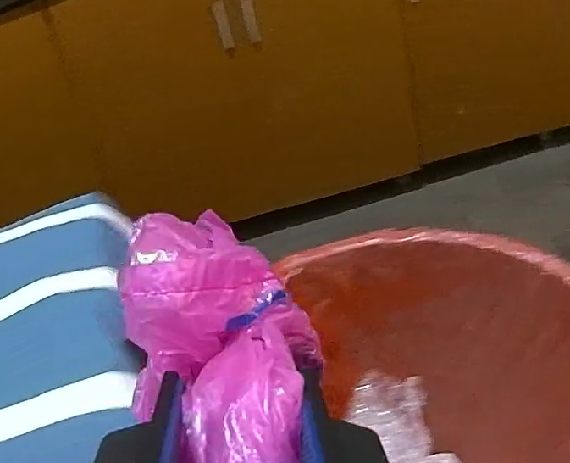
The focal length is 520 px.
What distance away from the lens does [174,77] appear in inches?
42.08

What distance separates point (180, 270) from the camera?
4.76 inches

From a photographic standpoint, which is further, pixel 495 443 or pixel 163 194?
pixel 163 194

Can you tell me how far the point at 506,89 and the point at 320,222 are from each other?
2.004 feet

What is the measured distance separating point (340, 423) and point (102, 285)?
32.4cm

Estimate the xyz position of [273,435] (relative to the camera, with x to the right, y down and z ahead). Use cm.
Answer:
(-0.2, 4.1, 10.0)

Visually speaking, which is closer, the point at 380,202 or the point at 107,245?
the point at 107,245

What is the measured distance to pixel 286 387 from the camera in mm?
108

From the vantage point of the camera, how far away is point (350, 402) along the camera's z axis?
0.381 m

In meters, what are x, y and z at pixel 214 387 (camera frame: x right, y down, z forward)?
(-0.015, 0.034, 0.108)

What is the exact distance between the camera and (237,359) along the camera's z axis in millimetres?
114

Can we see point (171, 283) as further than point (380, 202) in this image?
No

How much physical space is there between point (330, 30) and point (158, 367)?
42.91 inches

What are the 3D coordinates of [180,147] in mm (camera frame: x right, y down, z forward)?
(-233, -192, 1151)

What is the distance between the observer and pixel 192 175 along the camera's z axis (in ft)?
3.905

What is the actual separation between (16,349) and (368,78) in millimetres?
1019

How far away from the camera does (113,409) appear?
0.883 ft

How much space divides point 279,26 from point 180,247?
1.043m

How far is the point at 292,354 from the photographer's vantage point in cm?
12.6

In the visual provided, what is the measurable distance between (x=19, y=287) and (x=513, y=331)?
1.281 feet

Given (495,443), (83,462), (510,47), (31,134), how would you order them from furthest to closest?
(510,47) → (31,134) → (495,443) → (83,462)

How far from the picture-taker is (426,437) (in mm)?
372

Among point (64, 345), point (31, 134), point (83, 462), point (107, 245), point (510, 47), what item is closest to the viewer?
point (83, 462)
